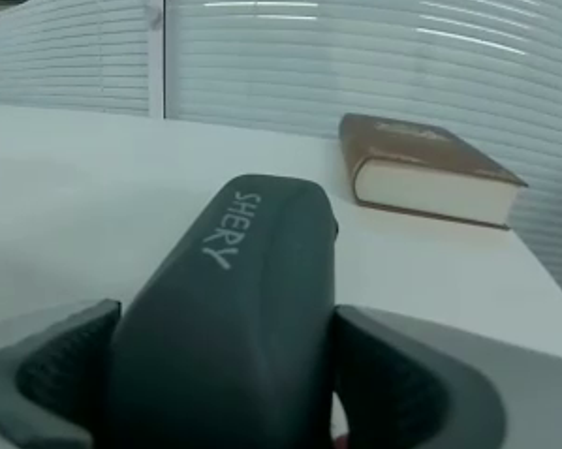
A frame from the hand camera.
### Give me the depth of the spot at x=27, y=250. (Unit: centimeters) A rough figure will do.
About 16 centimetres.

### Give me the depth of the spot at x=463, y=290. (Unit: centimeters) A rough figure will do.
About 19 centimetres.

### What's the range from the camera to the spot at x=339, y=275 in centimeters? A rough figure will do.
About 20 centimetres.

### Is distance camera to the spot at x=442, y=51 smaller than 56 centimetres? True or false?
True.

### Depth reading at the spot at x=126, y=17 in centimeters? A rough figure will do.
About 40 centimetres.

